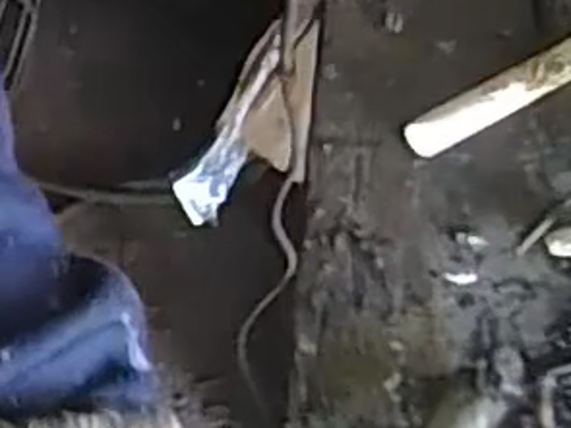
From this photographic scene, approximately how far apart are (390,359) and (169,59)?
99.9cm

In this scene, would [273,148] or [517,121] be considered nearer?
[517,121]

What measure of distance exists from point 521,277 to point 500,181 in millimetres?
31

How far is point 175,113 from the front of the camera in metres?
1.288

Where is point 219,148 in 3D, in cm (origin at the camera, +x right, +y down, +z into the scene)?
(-5.6, -5.6, 98.6)

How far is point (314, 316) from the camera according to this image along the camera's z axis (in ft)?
1.123

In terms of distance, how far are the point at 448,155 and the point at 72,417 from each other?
0.162 metres

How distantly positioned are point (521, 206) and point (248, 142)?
64.6cm

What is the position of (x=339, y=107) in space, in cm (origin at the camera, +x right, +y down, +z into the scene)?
(1.7, -3.3, 35.8)

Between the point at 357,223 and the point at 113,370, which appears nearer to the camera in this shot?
the point at 113,370

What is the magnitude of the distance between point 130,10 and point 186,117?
5.82 inches

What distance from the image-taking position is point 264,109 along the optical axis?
978 mm

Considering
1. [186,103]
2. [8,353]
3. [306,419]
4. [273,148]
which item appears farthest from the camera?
[186,103]

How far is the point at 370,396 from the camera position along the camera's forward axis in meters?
0.336

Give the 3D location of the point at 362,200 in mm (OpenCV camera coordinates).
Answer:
(23, -4, 350)

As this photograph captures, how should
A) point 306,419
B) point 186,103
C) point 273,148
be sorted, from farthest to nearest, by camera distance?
point 186,103 > point 273,148 > point 306,419

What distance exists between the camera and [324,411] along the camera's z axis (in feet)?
1.095

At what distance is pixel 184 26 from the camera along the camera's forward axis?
130.6 cm

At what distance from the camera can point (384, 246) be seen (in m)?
0.348

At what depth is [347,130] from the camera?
35.8 cm

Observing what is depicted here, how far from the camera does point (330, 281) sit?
1.129 feet

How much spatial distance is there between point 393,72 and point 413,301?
7.2 cm

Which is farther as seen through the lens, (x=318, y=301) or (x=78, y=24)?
(x=78, y=24)
